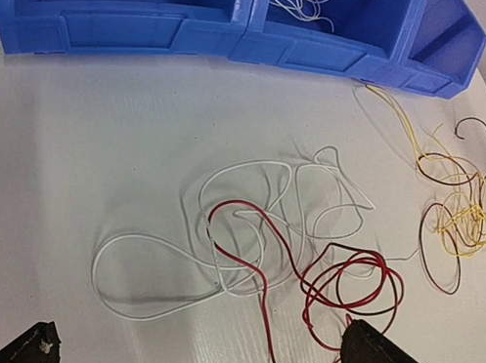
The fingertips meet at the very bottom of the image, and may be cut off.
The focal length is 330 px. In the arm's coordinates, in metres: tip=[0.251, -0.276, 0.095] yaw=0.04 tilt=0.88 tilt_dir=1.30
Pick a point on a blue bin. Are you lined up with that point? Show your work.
Blue bin: pixel (107, 20)
Going straight down, the gripper lands at: (144, 326)
Error right in the picture: about -0.043 m
Error up in the picture: about 0.164 m
Picture right, in the arm's axes = (cos(yaw), sin(yaw)) = (cos(0.04), sin(0.04)) = (0.999, 0.040)
Picture up, in the arm's axes = (-sin(yaw), cos(yaw)) = (-0.040, 0.999)
Move = error right * picture right + error up * picture up = -0.043 * (0.999, 0.040) + 0.164 * (-0.040, 0.999) = (-0.050, 0.162) m
New position = tip + move = (0.251, -0.276) + (-0.050, 0.162) = (0.201, -0.114) m
Length of the move = sqrt((-0.050)^2 + 0.162^2) = 0.170 m
Lined up (within 0.02 m)? 0.170 >= 0.02, so no
